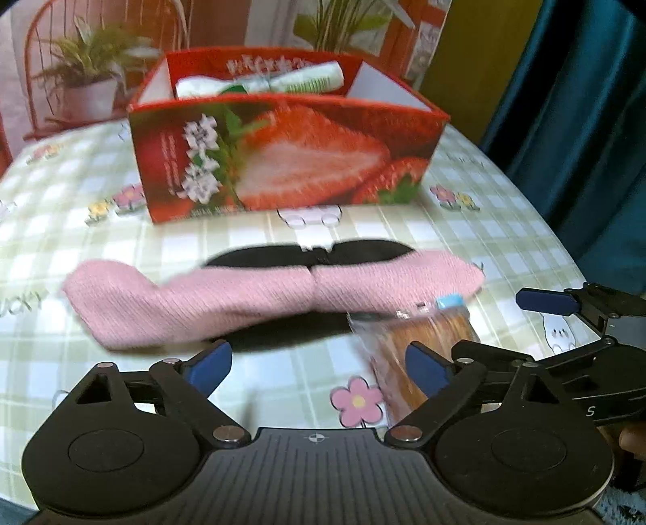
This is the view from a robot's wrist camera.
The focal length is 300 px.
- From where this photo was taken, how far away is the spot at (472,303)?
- 0.261 metres
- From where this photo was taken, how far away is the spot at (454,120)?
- 0.647 metres
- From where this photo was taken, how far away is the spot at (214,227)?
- 0.264 metres
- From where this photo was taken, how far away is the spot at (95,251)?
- 0.219 metres
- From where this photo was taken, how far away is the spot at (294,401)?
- 0.184 metres
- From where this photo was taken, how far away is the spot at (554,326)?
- 0.264 metres
